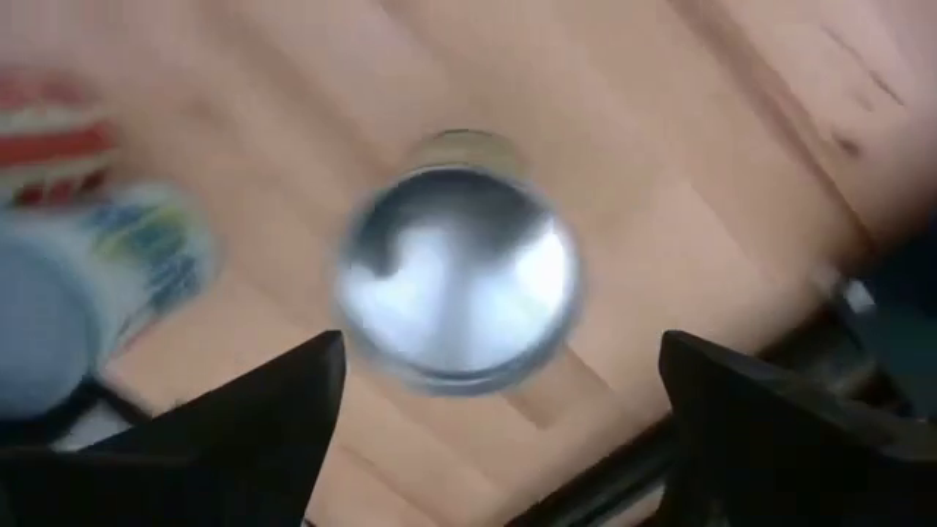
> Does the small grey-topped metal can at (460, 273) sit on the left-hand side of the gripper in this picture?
Yes.
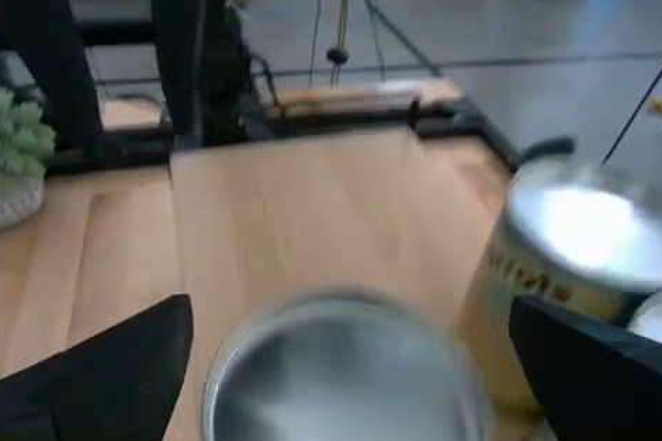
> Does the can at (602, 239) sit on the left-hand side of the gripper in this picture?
No.
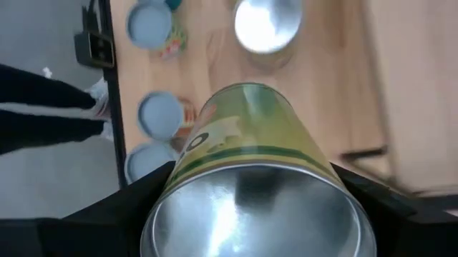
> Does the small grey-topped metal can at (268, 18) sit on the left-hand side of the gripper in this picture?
No.
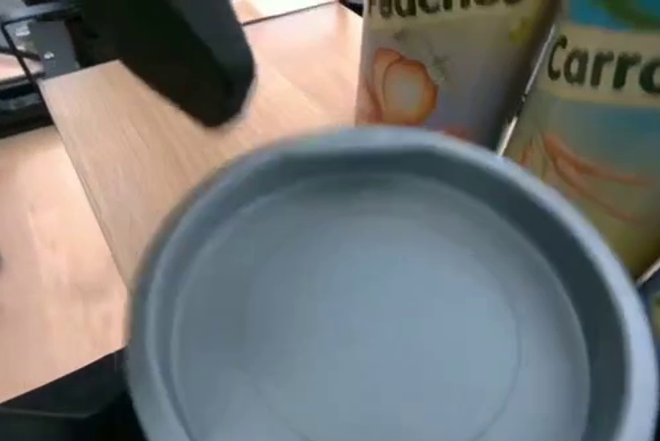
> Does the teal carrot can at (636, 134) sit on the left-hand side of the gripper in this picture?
No.
